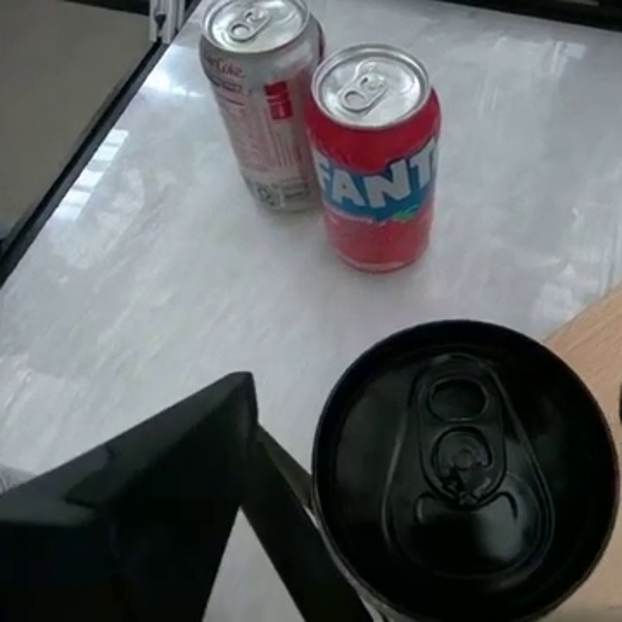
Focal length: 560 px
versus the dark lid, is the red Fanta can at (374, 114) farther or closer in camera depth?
farther
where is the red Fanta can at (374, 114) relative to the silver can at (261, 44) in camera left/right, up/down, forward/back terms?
right 54 mm; down 42 mm; back 22 mm
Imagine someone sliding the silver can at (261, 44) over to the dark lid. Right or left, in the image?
right
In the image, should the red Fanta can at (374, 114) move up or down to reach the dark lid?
down
